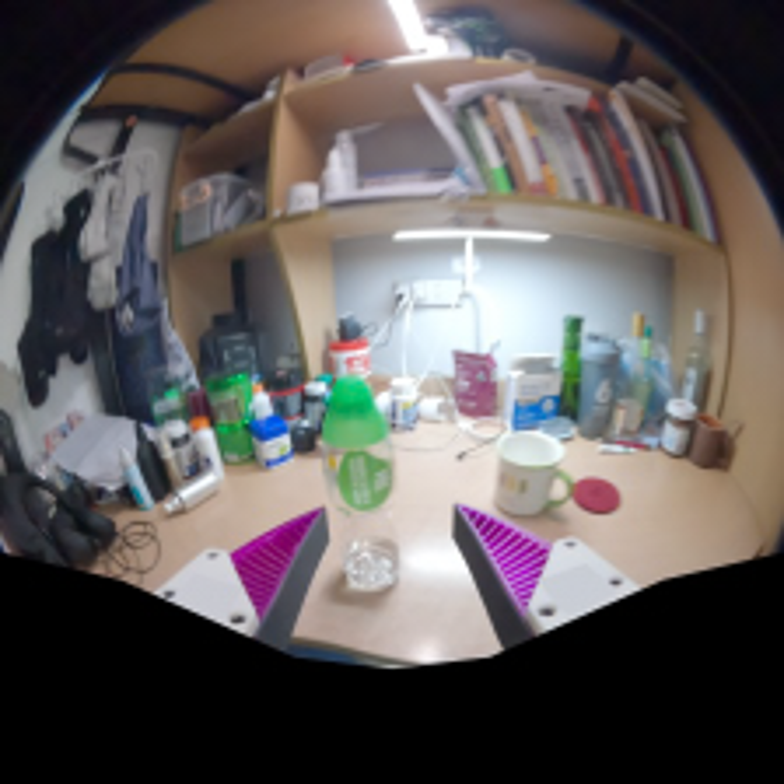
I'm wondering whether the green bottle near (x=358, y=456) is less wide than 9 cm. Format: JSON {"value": true}
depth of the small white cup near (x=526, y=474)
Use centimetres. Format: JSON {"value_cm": 35.0}
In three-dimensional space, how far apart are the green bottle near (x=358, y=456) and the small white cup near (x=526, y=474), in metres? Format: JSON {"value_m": 0.237}
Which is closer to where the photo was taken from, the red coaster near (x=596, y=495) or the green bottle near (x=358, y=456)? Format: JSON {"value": "green bottle"}
